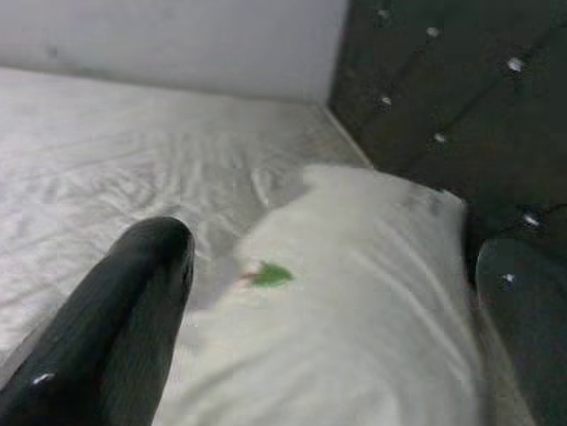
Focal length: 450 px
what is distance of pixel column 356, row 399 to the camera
~0.359 m.
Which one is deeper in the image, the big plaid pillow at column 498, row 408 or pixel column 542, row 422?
Big plaid pillow not visible.
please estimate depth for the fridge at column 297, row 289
Not visible.
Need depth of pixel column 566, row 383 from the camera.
~0.070 m.
